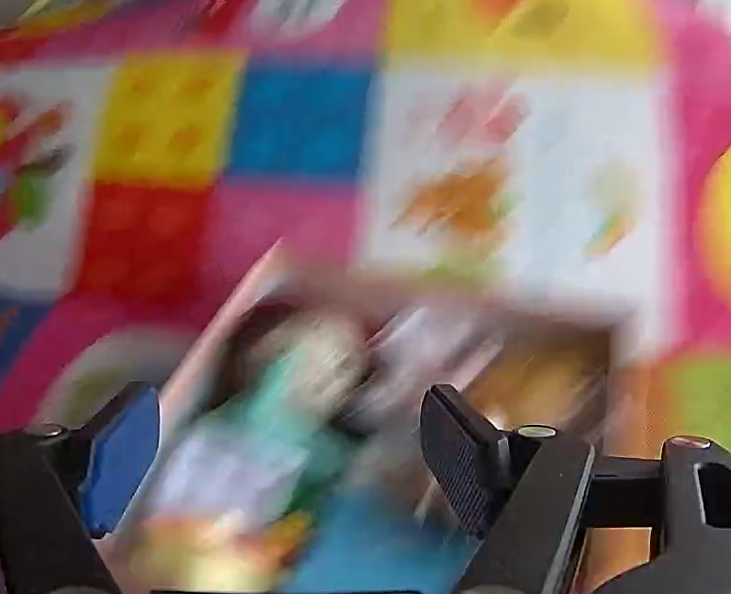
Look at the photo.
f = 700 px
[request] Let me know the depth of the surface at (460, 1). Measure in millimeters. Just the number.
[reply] 491
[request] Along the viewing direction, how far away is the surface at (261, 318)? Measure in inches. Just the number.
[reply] 13.3
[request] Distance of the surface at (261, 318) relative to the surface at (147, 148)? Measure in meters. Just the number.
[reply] 0.203
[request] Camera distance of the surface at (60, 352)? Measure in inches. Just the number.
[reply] 16.3
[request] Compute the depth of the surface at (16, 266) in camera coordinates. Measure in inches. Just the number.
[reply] 18.4
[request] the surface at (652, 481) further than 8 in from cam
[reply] no
